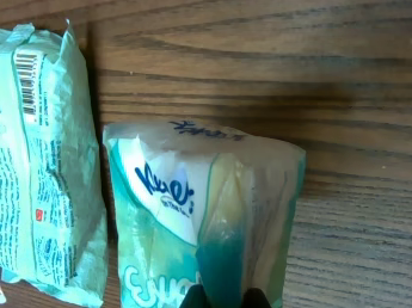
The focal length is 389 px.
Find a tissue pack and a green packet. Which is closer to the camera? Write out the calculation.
Tissue pack: pixel (183, 215), depth ≈ 9.0 cm
Green packet: pixel (28, 155), depth ≈ 17.0 cm
Compare the depths: 9.0 < 17.0
Answer: tissue pack
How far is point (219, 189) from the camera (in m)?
0.083
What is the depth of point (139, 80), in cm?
16.4
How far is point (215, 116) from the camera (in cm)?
15.6
